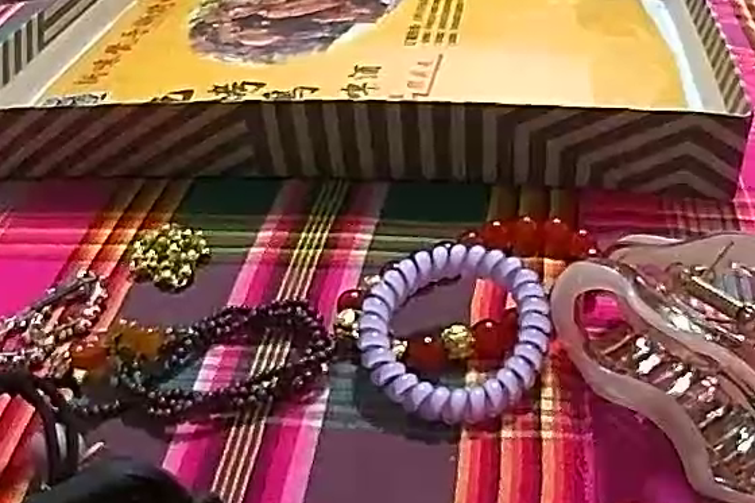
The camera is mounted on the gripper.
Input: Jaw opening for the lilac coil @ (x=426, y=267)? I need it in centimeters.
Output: 5.1
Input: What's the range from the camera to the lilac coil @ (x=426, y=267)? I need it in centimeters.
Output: 23.1
